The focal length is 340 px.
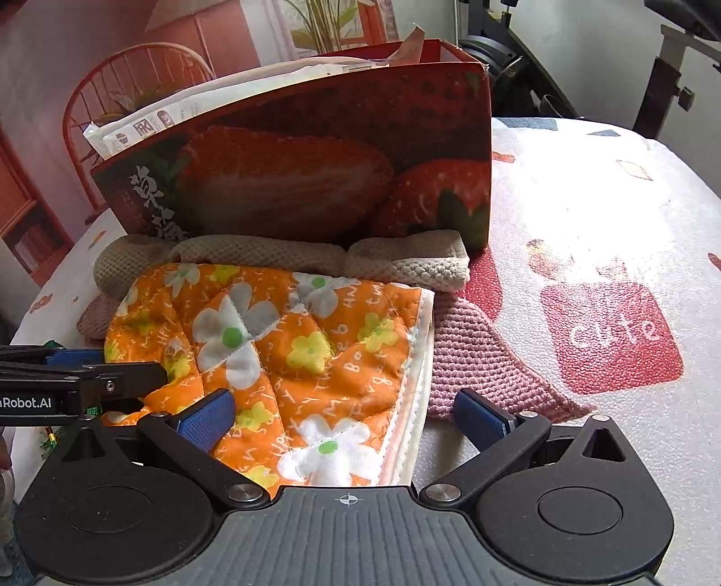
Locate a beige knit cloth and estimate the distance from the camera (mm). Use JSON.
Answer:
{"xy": [405, 264], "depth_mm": 177}

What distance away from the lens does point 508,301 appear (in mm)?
196

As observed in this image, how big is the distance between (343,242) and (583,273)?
0.179 m

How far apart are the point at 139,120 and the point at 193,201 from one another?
0.088 metres

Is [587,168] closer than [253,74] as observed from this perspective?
No

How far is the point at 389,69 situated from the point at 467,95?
0.148 ft

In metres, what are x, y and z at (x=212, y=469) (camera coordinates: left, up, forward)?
(0.029, -0.033, 0.063)

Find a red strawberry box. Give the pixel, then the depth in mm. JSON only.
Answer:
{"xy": [293, 180], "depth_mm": 208}

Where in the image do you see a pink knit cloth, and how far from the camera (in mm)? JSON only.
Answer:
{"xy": [473, 360], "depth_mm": 161}

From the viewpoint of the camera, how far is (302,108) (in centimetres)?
17.0

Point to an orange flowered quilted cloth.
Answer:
(280,342)

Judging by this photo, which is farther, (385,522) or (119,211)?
(119,211)

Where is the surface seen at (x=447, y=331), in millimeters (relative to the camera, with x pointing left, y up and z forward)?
(-52, -9, 169)

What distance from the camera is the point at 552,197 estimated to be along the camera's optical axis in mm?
259

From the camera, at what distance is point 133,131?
0.203 m

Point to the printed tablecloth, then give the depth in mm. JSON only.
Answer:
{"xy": [586, 216], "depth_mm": 233}

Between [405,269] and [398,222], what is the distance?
0.200 ft

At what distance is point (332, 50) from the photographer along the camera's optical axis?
26.99 inches

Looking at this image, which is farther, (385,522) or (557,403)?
(557,403)

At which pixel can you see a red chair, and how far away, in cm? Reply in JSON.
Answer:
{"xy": [134, 72], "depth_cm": 52.9}

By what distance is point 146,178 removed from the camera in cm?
22.0

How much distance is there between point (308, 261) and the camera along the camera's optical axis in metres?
0.209

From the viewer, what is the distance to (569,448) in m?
0.063
